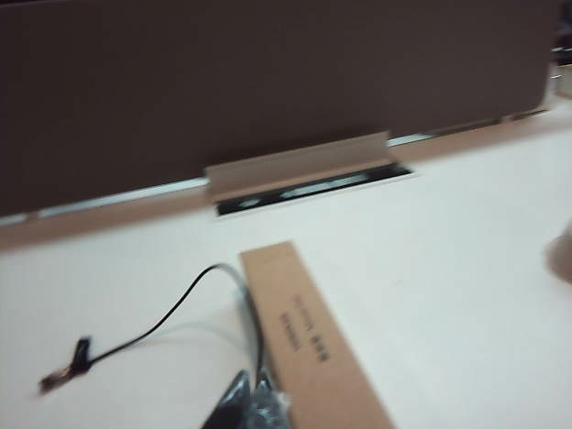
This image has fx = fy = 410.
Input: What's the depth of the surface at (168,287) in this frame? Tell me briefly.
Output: The surface at (168,287) has a depth from the camera of 22.0in.
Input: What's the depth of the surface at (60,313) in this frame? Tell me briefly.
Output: The surface at (60,313) has a depth from the camera of 21.0in.
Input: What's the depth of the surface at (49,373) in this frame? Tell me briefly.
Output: The surface at (49,373) has a depth from the camera of 17.6in.
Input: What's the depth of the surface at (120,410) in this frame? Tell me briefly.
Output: The surface at (120,410) has a depth from the camera of 15.7in.
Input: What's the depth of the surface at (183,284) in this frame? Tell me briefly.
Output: The surface at (183,284) has a depth from the camera of 22.0in.
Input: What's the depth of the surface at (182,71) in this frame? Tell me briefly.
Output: The surface at (182,71) has a depth from the camera of 27.8in.
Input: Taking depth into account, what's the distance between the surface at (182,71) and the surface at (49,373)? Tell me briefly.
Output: Measured in 3D, the distance from the surface at (182,71) to the surface at (49,373) is 19.4in.
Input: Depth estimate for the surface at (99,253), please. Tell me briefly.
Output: From the viewpoint of this photo, the surface at (99,253) is 25.7in away.
